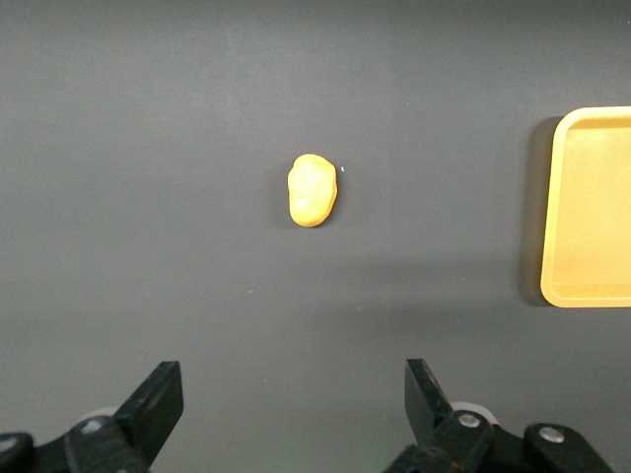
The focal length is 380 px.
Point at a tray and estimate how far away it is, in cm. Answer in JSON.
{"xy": [592, 206], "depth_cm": 51.6}
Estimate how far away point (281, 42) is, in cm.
49.1
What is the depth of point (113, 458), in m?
0.085
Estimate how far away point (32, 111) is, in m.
0.516
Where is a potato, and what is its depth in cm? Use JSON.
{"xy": [313, 190], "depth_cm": 47.4}
